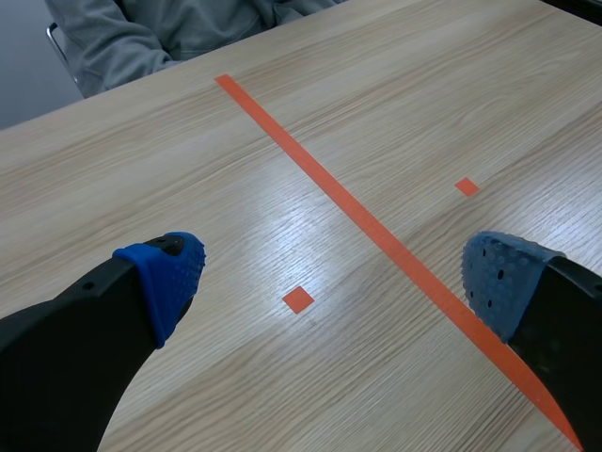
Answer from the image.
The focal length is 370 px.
Depth to pixel (380, 170), please. In cm, please. Return JSON. Answer: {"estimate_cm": 40.1}
Taking depth into account, what's the distance between pixel (134, 205) and pixel (369, 96)? In cm, please. Return JSON. Answer: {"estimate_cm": 30.8}
Please report the distance between the lens and pixel (160, 332). In cm, please. Return JSON. Answer: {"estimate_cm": 9.5}
How far apart are pixel (3, 305) and pixel (141, 297) in real space, point to point? In cm, please. Return JSON. Answer: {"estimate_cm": 32.9}
Give an estimate of the distance between pixel (380, 170) and pixel (582, 378). In cm, please. Return JSON. Answer: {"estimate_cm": 33.9}
whats closer to the camera pixel (582, 378) or pixel (134, 205)
Return JSON. Answer: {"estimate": "pixel (582, 378)"}
